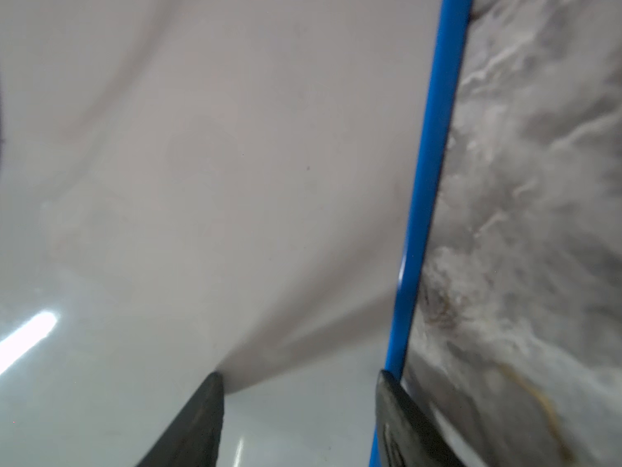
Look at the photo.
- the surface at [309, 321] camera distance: 93 mm.
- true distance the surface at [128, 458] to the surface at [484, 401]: 126 mm.
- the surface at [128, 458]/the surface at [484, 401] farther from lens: The surface at [128, 458].
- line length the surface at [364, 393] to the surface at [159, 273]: 79 mm.
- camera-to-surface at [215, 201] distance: 76 mm.
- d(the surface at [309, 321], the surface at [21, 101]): 96 mm.
